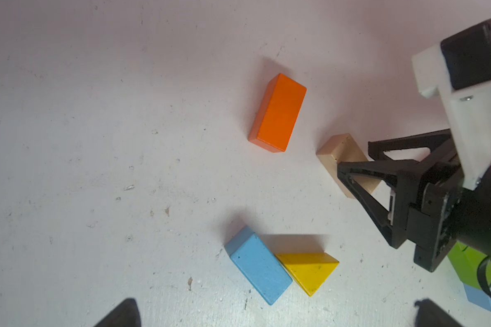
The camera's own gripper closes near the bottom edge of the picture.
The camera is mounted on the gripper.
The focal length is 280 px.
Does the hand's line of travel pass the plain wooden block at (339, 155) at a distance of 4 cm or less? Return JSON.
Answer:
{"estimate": false}
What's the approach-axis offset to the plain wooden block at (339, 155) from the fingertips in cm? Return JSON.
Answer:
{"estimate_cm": 17}
